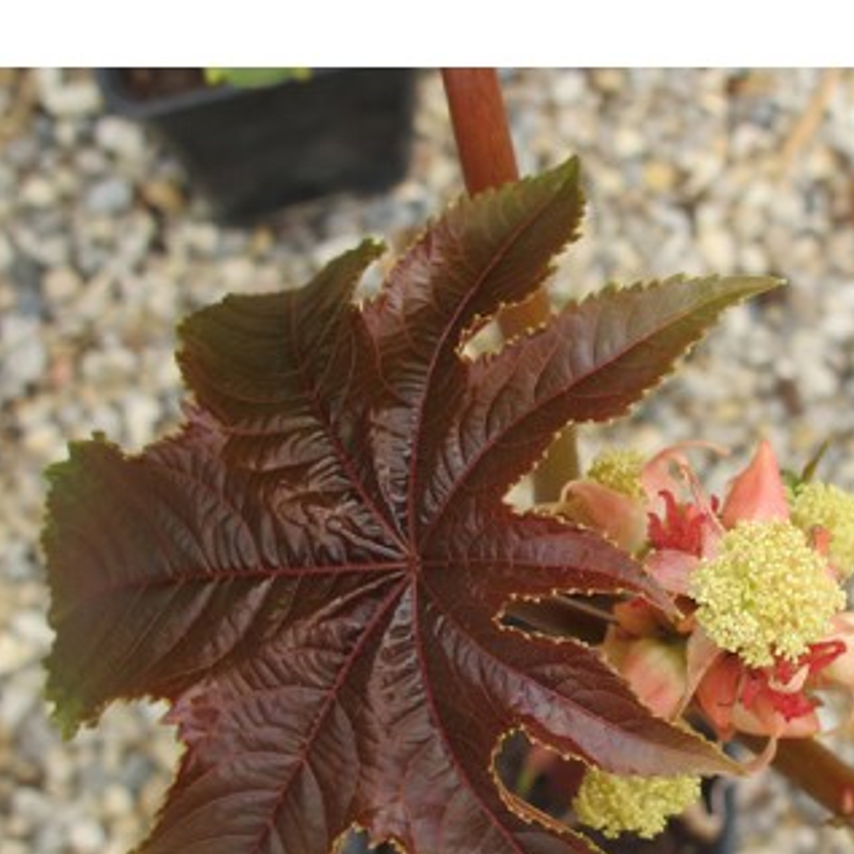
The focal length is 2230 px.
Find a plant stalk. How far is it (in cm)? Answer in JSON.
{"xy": [479, 175], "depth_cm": 41.8}
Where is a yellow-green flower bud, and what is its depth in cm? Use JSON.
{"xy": [766, 592], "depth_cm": 37.2}
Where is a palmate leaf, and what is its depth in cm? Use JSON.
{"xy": [369, 600], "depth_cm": 41.4}
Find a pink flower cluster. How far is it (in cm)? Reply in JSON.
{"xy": [742, 600], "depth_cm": 37.4}
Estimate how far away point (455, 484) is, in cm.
40.5
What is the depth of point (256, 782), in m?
0.402
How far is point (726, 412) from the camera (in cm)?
77.7
